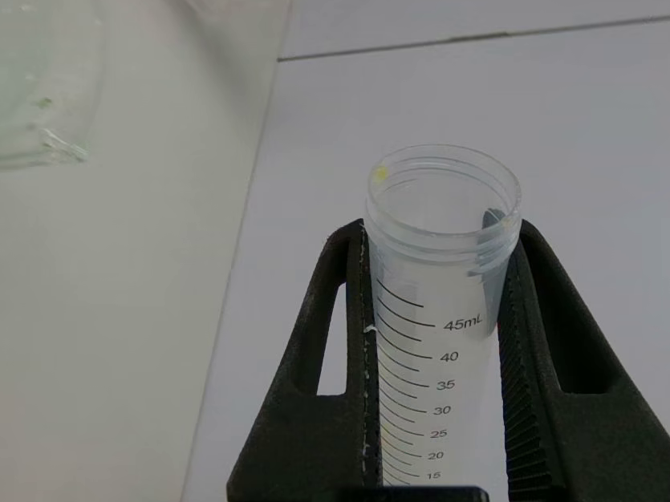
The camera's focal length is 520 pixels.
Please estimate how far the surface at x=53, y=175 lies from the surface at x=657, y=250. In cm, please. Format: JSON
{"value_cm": 32.9}
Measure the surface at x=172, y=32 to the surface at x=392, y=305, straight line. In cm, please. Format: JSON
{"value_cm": 27.0}
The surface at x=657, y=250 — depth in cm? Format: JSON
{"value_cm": 29.1}
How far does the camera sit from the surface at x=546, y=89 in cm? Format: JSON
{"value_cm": 35.3}
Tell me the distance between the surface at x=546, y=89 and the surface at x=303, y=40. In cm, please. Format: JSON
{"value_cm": 21.5}
